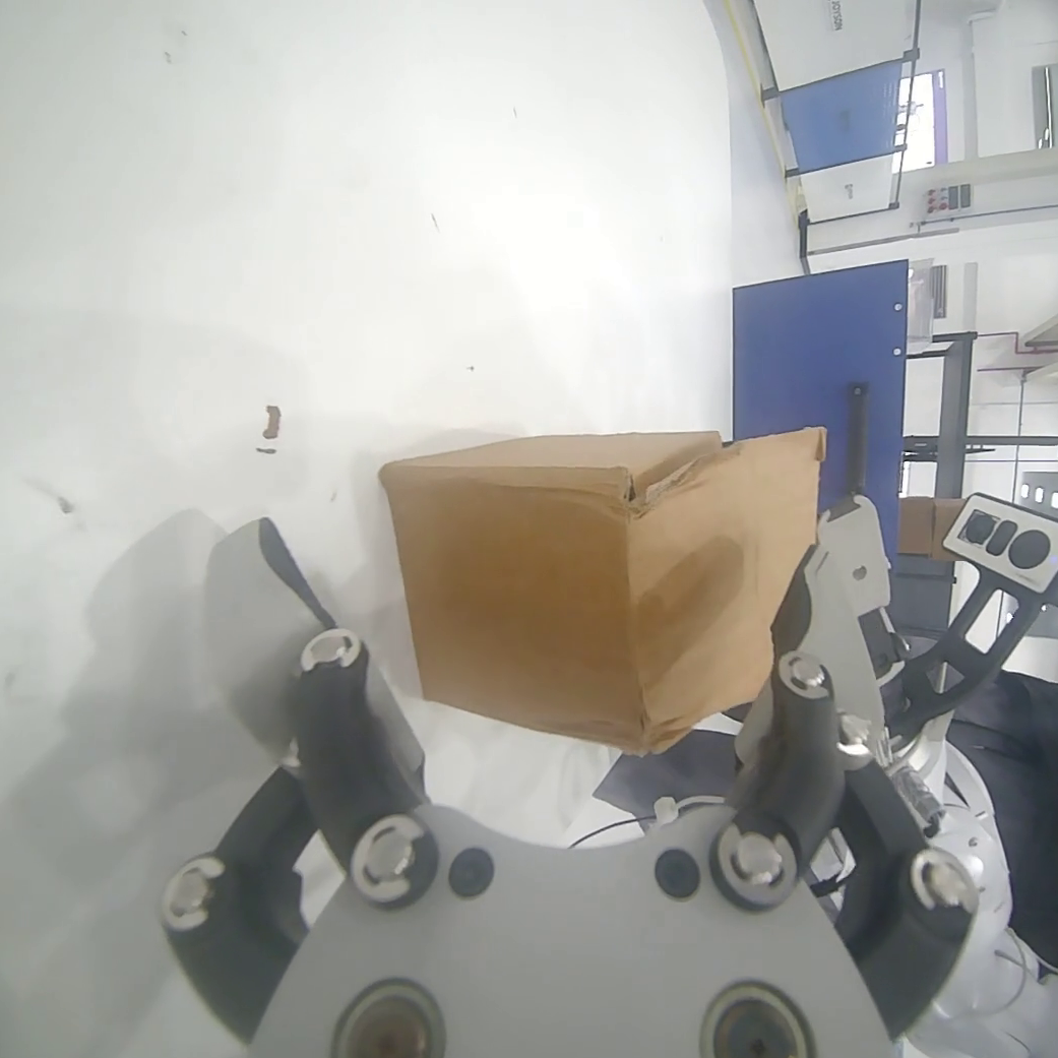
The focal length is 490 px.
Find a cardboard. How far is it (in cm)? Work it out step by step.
Position in the image: (927, 519)
Edges: (928, 556), (932, 498)
Apparent size = √((932 − 928)² + (556 − 498)²) = 58 px
Real size ≈ 8.5 cm
Depth = focal length × real size ÷ apparent size = 490 × 8.5 ÷ 58 = 71.8 cm
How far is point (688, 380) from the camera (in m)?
0.410
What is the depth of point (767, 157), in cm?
384.9
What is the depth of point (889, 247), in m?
4.799
